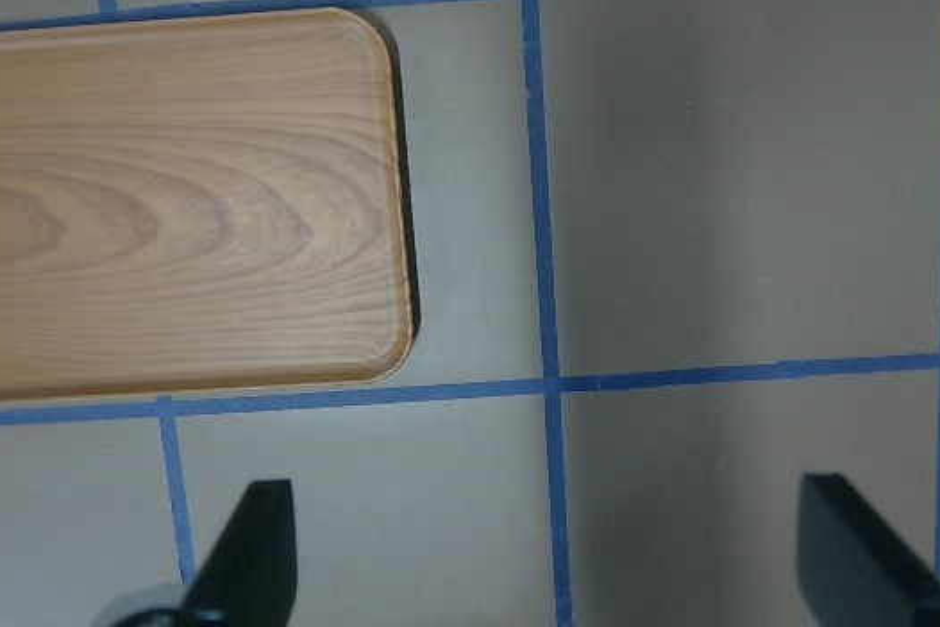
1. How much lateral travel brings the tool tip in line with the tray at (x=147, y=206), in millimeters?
left 207 mm
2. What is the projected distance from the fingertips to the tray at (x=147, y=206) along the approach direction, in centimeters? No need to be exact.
33 cm
